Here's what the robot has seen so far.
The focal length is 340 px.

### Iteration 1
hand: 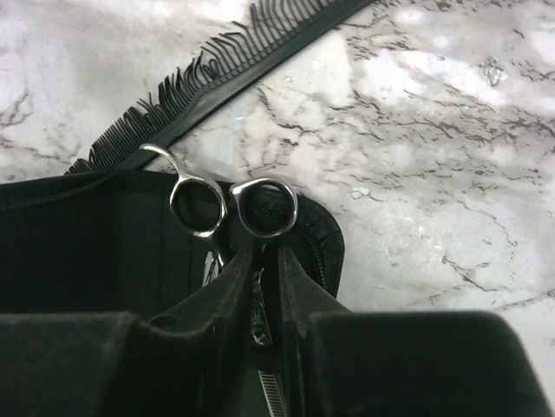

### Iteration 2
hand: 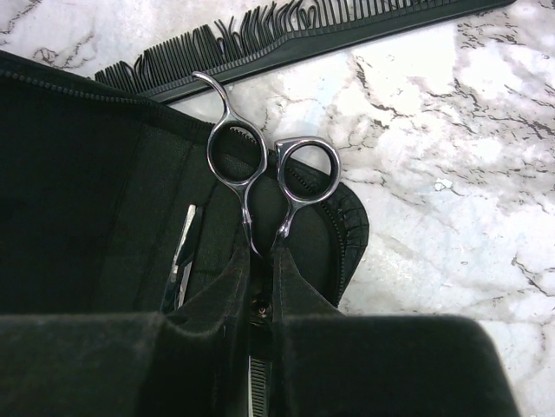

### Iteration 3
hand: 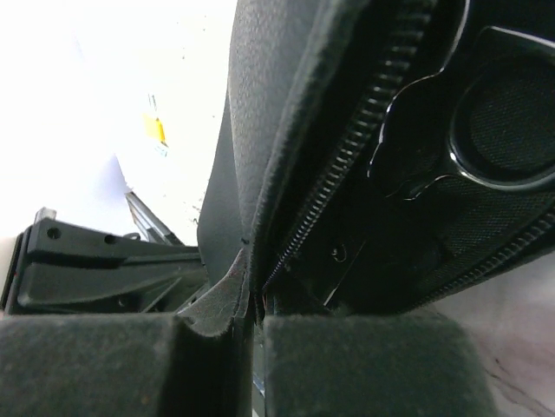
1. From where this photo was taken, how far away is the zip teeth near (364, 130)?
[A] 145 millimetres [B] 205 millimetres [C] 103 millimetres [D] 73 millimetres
[D] 73 millimetres
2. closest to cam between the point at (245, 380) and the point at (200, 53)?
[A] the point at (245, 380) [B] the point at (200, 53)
[A] the point at (245, 380)
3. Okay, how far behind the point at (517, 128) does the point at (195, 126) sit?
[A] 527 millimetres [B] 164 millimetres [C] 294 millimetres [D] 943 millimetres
[B] 164 millimetres
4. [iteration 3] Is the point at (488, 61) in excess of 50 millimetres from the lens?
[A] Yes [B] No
[A] Yes

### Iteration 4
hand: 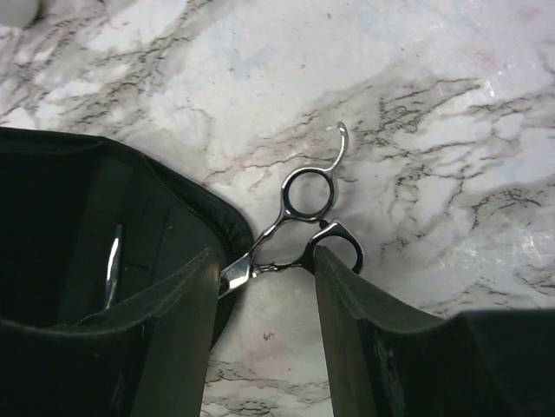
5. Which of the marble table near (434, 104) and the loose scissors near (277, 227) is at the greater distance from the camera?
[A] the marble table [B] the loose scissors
[B] the loose scissors
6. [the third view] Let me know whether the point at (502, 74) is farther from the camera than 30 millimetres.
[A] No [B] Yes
[B] Yes
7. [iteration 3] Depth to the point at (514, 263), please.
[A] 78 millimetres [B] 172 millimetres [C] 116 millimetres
[A] 78 millimetres
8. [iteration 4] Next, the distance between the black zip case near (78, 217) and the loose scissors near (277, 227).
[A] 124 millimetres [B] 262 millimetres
[A] 124 millimetres
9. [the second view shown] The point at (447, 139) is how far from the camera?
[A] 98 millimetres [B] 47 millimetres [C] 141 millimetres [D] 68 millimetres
[C] 141 millimetres
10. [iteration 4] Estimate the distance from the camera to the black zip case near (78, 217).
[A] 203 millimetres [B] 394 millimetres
[A] 203 millimetres
